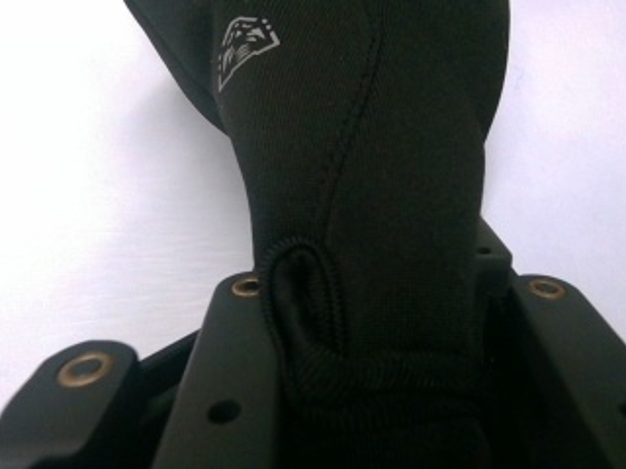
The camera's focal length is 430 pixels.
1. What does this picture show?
It shows a close view of a black, stitched fabric item, which looks like a glove, at a dark gripper above a plain white surface.
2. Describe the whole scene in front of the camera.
A black fabric item with visible stitching and a small pale printed logo is between the dark jaws of a gripper. The gripper parts have brass-coloured rings around some of their holes. The background is a plain, pale surface.
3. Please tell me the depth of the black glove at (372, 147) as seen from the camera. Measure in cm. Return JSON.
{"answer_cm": 7.1}
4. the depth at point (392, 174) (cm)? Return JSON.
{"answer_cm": 7.0}
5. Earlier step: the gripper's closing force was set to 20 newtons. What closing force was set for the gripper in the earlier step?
The closing force was set to 20 newtons.
